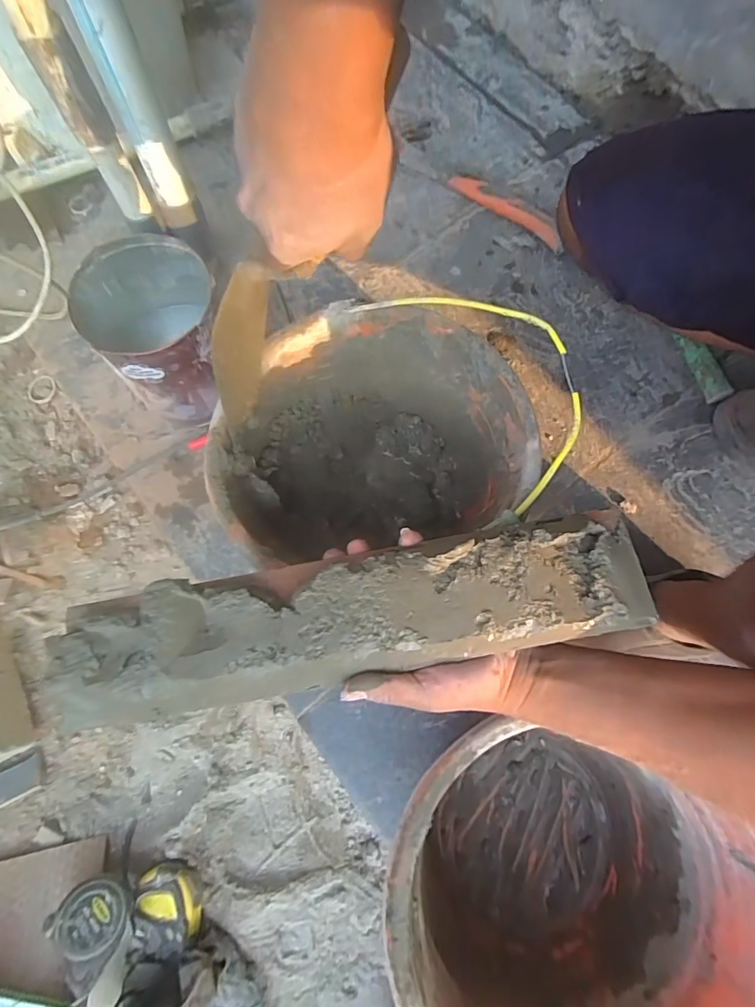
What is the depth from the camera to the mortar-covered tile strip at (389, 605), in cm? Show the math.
Opposite edges: (48, 670), (639, 560)
Actual size parallel to the image plane ~ 40.2 cm
Apparent size = sqrt((639 - 48)**2 + (670 - 560)**2) = 601 px
Focal length ~ 480 px
Distance from the camera = focal length * actual size / apparent size = 480 * 40.2 / 601 = 32.1 cm
